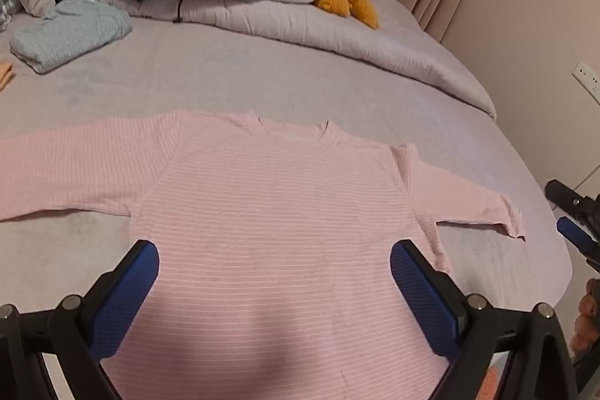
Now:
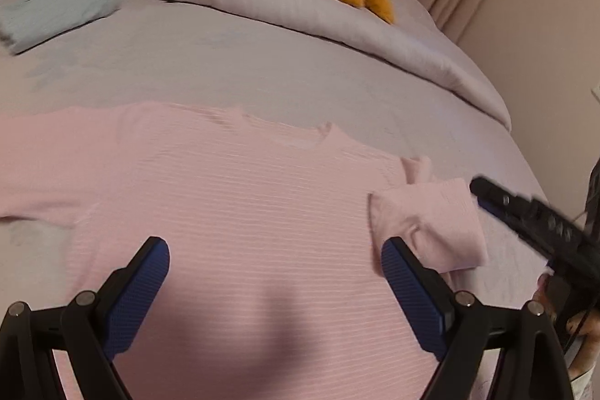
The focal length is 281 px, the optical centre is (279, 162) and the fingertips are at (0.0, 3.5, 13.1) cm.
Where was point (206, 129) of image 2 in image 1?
[228, 131]
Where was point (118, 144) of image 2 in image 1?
[157, 146]
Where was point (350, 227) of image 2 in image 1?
[348, 206]
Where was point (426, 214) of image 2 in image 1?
[415, 193]
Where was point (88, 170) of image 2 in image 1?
[135, 168]
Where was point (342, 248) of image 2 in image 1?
[343, 227]
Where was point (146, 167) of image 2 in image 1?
[184, 163]
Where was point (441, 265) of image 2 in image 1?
[434, 241]
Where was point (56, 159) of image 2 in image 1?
[104, 161]
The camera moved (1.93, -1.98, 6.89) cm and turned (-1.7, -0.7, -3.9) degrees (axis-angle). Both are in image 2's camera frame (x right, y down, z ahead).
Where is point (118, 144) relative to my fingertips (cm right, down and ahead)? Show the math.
In image 1: (157, 146)
Lens distortion: too large to triangulate
Depth by eye ≈ 24.4 cm
Right of the camera ≈ -15.9 cm
Down from the camera ≈ -1.8 cm
From the fingertips = (right, down, depth) - fingertips = (-15.9, -1.8, 24.4) - (0.0, 3.5, 13.1) = (-15.9, -5.3, 11.3) cm
Between the fingers? no
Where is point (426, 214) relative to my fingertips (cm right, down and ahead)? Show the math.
In image 1: (415, 193)
Lens distortion: too large to triangulate
Depth by eye ≈ 30.5 cm
Right of the camera ≈ 17.9 cm
Down from the camera ≈ 6.3 cm
From the fingertips = (right, down, depth) - fingertips = (17.9, 6.3, 30.5) - (0.0, 3.5, 13.1) = (17.9, 2.8, 17.4) cm
Between the fingers? no
